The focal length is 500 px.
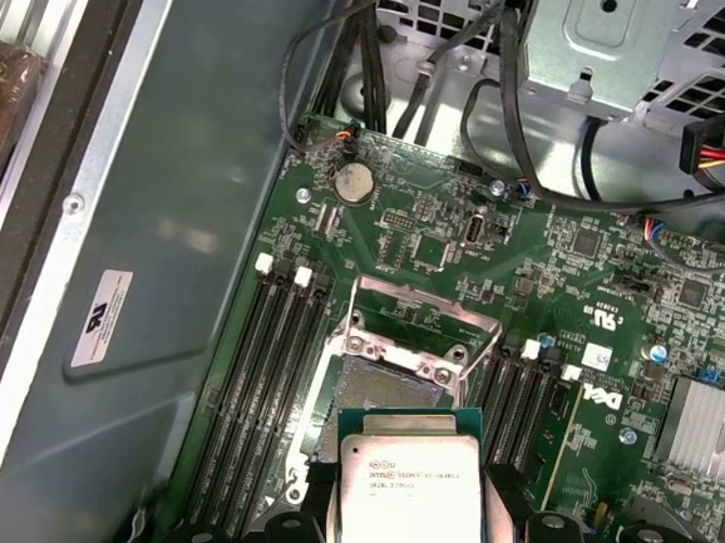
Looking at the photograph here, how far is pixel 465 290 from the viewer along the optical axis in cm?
25.3

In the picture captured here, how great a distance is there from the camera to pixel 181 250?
18.7cm

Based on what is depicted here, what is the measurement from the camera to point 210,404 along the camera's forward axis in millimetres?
258

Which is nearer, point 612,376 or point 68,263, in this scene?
point 68,263

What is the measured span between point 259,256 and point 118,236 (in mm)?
118

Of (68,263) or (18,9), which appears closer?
(68,263)

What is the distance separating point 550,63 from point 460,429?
131 millimetres

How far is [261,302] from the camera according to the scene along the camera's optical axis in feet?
0.842

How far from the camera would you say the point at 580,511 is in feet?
0.796

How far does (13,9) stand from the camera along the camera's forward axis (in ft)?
1.010

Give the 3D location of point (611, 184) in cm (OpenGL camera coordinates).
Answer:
(13.5, 4.7, -26.5)

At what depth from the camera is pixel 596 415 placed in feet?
0.802

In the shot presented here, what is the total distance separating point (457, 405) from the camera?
9.65 inches

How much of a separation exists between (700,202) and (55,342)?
267 millimetres

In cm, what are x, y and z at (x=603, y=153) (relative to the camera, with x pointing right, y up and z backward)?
(13.2, 6.4, -26.6)

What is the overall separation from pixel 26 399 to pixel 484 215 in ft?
0.678

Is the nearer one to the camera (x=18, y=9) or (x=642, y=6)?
(x=642, y=6)

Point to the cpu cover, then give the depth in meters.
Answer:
(407, 356), 0.246 meters
